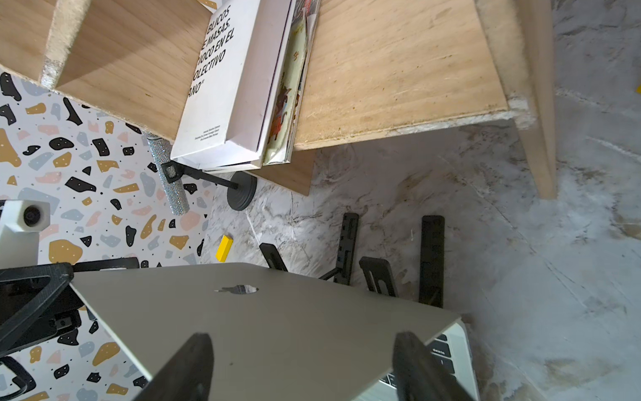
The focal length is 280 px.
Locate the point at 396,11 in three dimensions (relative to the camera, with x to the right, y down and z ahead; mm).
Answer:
(72, -170, 268)

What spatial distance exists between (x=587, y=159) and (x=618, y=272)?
0.366 feet

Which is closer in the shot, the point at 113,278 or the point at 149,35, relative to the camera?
the point at 113,278

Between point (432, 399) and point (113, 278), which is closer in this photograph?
point (432, 399)

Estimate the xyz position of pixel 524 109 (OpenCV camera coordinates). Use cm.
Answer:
(12.9, -5.5, 18.5)

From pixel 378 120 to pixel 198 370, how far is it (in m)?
0.22

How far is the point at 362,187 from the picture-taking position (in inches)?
19.91

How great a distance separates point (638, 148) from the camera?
0.30 metres

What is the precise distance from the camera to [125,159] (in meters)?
0.72

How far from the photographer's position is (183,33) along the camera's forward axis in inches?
14.99

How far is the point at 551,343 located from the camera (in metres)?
0.31

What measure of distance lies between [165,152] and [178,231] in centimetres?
32.8

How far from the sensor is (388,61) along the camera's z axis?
0.26 meters

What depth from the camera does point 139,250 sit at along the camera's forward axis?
74.6 centimetres

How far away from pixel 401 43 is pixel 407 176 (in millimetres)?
233

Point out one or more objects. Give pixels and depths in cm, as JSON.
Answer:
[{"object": "microphone stand", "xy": [241, 193], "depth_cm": 72.4}, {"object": "black folding stand", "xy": [431, 258], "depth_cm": 39.8}]

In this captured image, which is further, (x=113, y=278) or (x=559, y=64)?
(x=559, y=64)

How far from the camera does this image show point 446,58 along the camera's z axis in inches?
8.76
